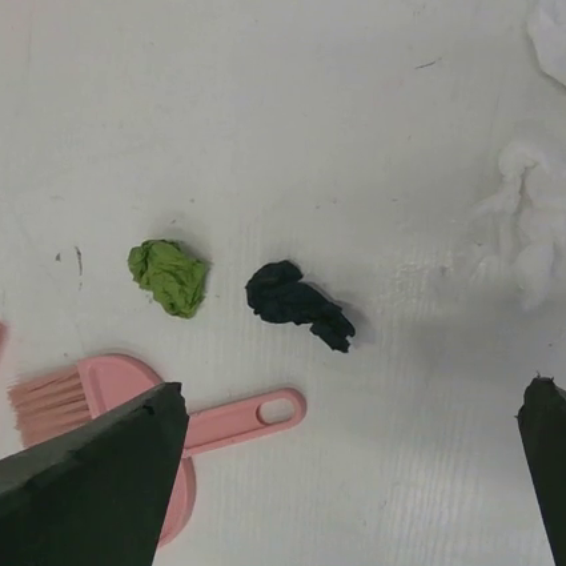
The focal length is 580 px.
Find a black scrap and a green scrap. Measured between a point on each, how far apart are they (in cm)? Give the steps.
Black scrap: pixel (296, 301), depth ~ 29.1 cm
Green scrap: pixel (168, 276), depth ~ 30.6 cm
Gap across the image ~ 7.1 cm
Depth gap = 30.6 - 29.1 = 1.5 cm
Total distance = sqrt(gap across the image**2 + depth gap**2) = sqrt(7.1**2 + 1.5**2) = 7.3 cm
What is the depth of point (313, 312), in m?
0.29
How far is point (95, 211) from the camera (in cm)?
34.1
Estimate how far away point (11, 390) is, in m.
0.37
